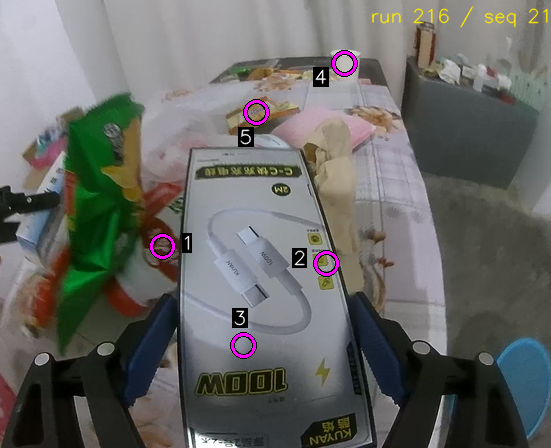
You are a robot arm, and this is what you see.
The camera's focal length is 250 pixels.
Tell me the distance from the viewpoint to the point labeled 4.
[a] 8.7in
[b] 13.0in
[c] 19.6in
c
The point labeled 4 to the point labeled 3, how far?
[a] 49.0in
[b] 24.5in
b
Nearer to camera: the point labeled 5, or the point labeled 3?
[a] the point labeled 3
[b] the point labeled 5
a
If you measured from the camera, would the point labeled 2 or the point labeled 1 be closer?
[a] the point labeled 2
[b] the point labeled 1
a
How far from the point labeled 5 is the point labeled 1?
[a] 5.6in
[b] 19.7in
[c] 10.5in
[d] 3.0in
c
